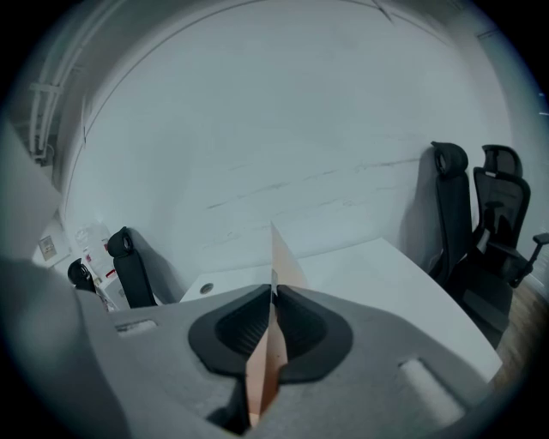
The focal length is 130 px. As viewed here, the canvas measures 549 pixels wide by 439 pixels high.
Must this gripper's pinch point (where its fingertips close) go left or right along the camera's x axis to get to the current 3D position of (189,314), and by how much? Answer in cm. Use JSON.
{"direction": "left", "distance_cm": 3.7}

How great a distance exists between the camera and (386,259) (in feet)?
1.23

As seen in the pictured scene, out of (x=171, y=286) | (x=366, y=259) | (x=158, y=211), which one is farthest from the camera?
(x=171, y=286)

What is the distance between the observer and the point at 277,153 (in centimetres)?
43.0

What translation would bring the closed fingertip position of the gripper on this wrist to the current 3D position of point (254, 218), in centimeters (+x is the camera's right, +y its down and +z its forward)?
(-7.4, -5.7, 40.6)

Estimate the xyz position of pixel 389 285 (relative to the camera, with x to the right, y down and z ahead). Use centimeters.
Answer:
(34.3, 19.8, 28.8)

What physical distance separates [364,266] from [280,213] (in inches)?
14.37

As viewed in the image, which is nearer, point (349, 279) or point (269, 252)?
point (349, 279)

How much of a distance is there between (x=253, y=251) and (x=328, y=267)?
1.038ft

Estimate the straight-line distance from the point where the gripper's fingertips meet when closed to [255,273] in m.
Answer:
0.47

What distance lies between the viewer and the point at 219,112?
385 millimetres

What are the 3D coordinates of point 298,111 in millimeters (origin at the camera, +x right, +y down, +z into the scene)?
(83, -379, 377)

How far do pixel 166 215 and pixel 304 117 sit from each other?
0.73 metres

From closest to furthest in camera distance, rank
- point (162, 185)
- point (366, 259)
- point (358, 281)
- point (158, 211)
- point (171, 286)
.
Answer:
point (358, 281), point (366, 259), point (162, 185), point (158, 211), point (171, 286)

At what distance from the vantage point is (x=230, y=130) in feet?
1.34

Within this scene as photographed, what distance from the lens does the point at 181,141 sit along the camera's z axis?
41.9cm

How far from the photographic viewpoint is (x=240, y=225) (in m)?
0.52

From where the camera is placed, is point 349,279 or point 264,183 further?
point 264,183

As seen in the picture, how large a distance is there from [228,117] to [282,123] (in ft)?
0.66

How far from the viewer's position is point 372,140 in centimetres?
38.4

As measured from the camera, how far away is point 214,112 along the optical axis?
38.4 centimetres

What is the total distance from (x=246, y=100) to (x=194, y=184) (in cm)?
38.6

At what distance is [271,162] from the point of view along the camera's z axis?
0.44m

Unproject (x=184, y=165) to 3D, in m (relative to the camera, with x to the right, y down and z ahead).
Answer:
(-0.372, -0.225, 0.453)

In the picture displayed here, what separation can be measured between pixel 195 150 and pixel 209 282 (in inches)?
22.65

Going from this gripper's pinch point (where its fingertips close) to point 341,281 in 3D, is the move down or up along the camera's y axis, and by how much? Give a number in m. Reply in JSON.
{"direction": "down", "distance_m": 0.152}

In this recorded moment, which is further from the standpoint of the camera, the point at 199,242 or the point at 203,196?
the point at 199,242
